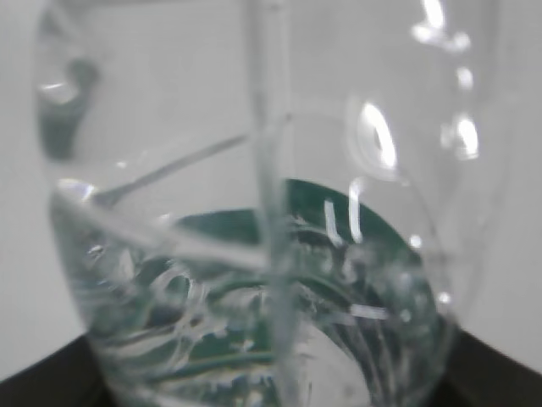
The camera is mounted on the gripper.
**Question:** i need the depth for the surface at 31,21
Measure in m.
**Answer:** 0.323 m

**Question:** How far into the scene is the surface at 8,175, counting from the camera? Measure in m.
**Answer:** 0.277 m

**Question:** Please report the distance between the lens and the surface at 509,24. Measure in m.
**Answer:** 0.308 m

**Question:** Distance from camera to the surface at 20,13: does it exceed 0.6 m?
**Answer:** no

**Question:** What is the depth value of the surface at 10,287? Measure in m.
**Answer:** 0.268 m

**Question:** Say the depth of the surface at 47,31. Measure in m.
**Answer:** 0.320 m

